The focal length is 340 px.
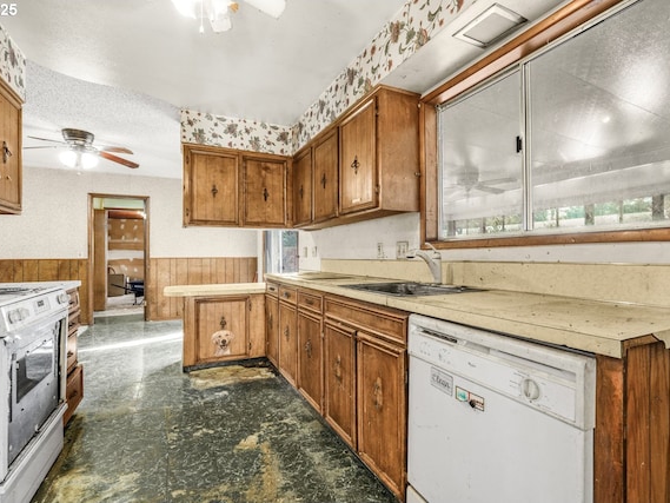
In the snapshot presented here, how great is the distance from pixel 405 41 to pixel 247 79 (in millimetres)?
1388

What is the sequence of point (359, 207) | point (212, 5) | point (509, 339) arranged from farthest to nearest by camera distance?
point (359, 207), point (212, 5), point (509, 339)

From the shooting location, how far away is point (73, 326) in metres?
2.35

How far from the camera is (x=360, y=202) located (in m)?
2.35

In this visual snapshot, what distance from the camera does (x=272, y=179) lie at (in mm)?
3701

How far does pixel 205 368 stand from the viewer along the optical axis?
3.34 meters

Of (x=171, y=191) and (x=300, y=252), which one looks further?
(x=171, y=191)

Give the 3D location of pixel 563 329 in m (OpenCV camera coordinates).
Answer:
(0.57, 0.19, 0.84)

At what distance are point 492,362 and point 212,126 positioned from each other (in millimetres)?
3396

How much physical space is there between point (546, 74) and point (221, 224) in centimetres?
291

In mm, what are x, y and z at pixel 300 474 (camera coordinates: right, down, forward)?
(-171, 1128, 1749)

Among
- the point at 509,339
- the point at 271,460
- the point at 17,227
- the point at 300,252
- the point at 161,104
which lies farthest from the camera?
the point at 17,227

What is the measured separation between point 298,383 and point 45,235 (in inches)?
203

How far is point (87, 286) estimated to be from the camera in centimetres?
535

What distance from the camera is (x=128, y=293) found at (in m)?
9.25

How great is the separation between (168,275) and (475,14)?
228 inches

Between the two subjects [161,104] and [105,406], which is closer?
[105,406]

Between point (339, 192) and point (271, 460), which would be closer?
point (271, 460)

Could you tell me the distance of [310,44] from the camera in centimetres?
225

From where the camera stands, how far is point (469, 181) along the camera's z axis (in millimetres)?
2119

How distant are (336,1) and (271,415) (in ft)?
8.41

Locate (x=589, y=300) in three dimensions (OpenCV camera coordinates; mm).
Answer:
(974, 189, 1302)

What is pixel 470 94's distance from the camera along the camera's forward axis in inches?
80.9
